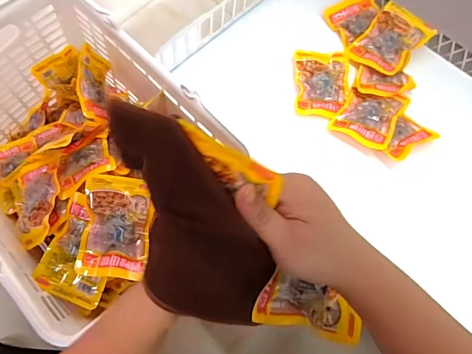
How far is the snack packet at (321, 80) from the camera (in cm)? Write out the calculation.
Edge pixels: (322, 52), (323, 117)
Physical size ≈ 10.3 cm
Size in pixels = √((323 - 322)² + (117 - 52)²) = 65 px
Focal length ≈ 380 px
Distance = focal length × physical size / size in pixels = 380 × 10.3 / 65 = 60.2 cm
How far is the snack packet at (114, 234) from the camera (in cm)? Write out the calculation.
Edge pixels: (122, 176), (109, 277)
Physical size ≈ 12.2 cm
Size in pixels = √((122 - 109)² + (277 - 176)²) = 102 px
Distance = focal length × physical size / size in pixels = 380 × 12.2 / 102 = 45.5 cm
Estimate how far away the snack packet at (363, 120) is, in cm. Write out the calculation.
Edge pixels: (330, 121), (386, 148)
Physical size ≈ 9.4 cm
Size in pixels = √((386 - 330)² + (148 - 121)²) = 62 px
Distance = focal length × physical size / size in pixels = 380 × 9.4 / 62 = 57.6 cm
